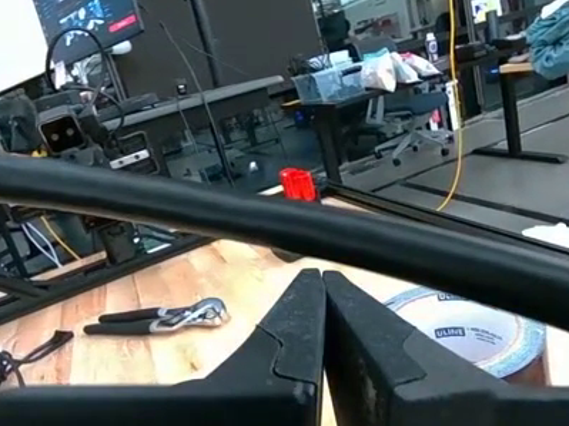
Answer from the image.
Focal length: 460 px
<question>I'd like the distance from the camera to the surface at 408,325. (Unit: centimetres) Leave out the unit.</question>
<answer>7.6</answer>
<question>How much distance separates the camera from the tape roll near 469,334 (centimetres)? Leave out the unit.</question>
<answer>28.2</answer>
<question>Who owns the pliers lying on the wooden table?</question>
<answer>The photo can't tell me who owns the pliers.</answer>
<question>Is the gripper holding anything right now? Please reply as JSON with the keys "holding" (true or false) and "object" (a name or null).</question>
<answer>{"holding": false, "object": null}</answer>
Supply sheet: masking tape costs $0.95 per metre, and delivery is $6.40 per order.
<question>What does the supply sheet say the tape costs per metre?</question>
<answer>$0.95 per metre</answer>
<question>How far does the pliers near 163,318 lie from the point of view of this shot (centimetres)? Leave out the unit.</question>
<answer>52.9</answer>
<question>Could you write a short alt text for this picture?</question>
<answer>A black gripper over a wooden workbench with pliers and a roll of tape, in a cluttered workshop or lab.</answer>
<question>the depth at the surface at 442,136 (centimetres)? Leave out the unit.</question>
<answer>390.1</answer>
